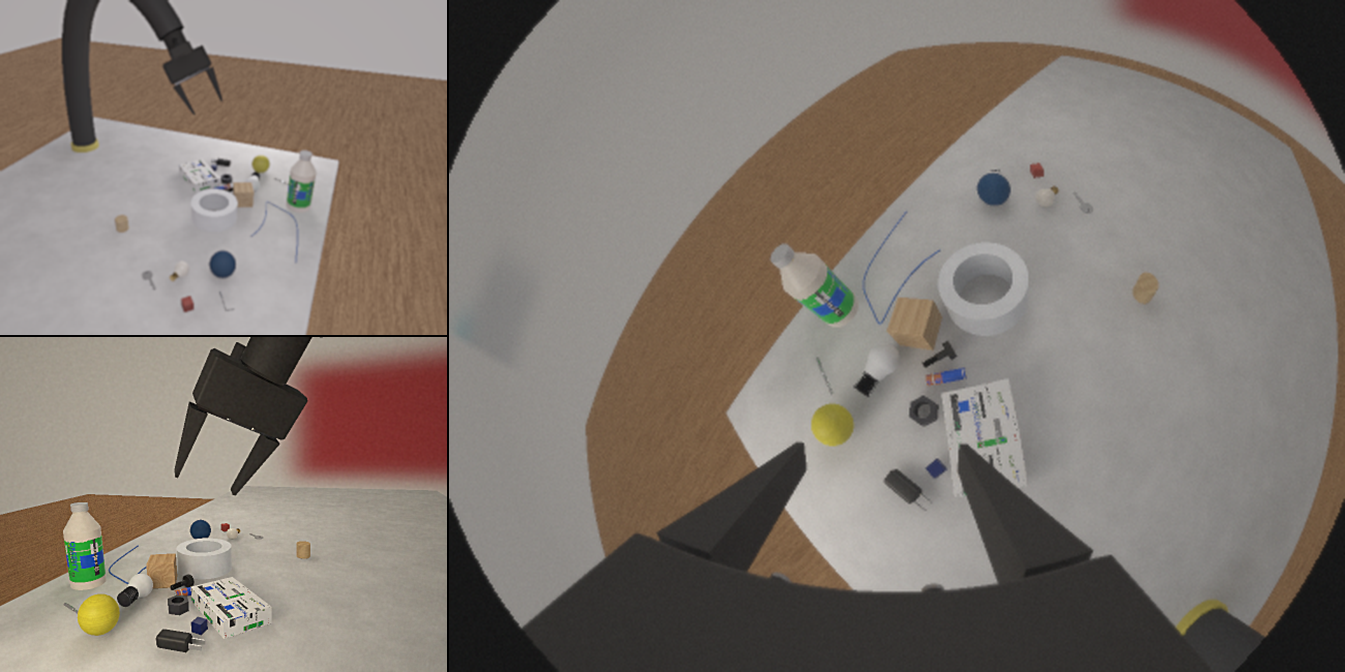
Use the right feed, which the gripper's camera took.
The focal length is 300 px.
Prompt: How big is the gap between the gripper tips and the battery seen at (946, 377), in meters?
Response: 0.221 m

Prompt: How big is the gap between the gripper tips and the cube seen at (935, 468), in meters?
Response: 0.195 m

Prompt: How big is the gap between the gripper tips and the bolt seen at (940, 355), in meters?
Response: 0.233 m

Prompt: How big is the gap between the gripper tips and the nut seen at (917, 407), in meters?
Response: 0.217 m

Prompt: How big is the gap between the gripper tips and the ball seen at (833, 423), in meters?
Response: 0.214 m

